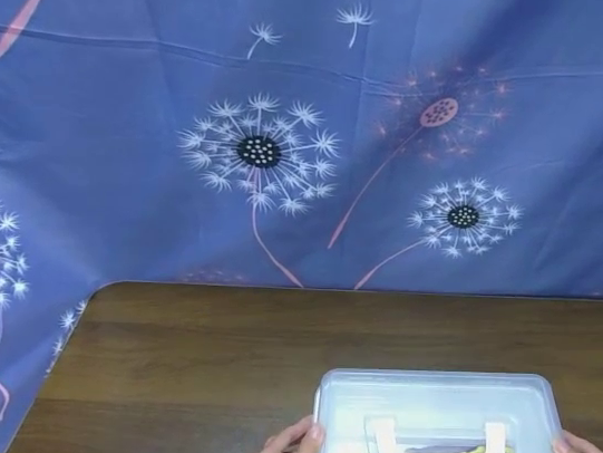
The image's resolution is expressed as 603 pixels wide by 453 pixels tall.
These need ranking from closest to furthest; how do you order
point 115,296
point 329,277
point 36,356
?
point 36,356, point 329,277, point 115,296

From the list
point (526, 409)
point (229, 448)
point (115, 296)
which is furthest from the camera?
point (115, 296)

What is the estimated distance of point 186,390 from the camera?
0.686 meters

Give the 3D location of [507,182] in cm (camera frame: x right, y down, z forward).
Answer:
(25.0, -6.1, 60.7)

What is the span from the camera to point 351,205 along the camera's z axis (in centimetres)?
65.0

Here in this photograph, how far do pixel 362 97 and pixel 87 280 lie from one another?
19.83 inches

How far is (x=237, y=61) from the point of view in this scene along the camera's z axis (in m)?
0.517

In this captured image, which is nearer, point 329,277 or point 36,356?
point 36,356

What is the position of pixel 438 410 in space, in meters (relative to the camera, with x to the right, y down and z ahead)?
(0.140, 0.210, 0.508)

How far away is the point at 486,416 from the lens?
1.642 ft

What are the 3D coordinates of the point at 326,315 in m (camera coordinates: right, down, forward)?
(0.038, 0.150, 0.776)

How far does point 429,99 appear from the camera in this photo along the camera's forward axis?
51.1 centimetres

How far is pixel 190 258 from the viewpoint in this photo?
780mm

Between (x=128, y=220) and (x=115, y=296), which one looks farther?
(x=115, y=296)

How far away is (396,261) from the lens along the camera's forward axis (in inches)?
29.19

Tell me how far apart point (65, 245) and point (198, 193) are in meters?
0.202

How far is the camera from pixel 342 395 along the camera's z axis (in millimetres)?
520

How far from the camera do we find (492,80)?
1.655 ft

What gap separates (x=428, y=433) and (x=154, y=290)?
52.6cm

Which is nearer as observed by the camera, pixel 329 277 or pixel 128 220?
pixel 128 220

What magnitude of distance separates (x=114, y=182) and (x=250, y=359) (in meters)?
0.303

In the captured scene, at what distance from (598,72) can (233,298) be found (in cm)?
59.8

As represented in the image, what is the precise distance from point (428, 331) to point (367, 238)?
0.179 m
